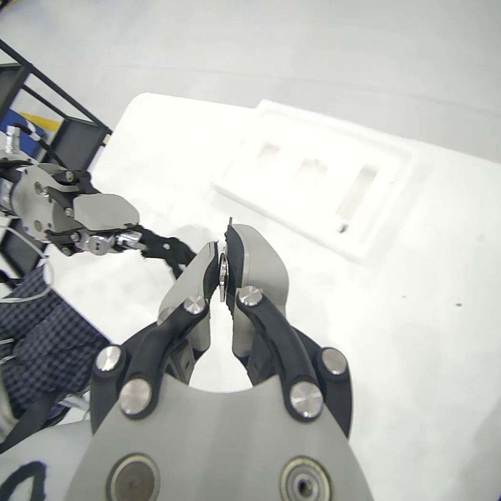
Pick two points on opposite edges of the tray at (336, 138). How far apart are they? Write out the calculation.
Actual span: about 29.7 cm
Opposite edges: (247, 132), (393, 208)
Span in the image = sqrt((393 - 247)^2 + (208 - 132)^2) = 165 px
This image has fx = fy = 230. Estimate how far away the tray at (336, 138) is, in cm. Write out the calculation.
Depth = focal length * actual span / span in the image = 230 * 29.7 / 165 = 41.4 cm
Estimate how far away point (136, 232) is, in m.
0.214
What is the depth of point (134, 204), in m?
0.552
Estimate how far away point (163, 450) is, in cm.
4.7
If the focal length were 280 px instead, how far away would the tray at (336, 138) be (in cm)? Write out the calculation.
Depth = focal length * actual span / span in the image = 280 * 29.7 / 165 = 50.4 cm
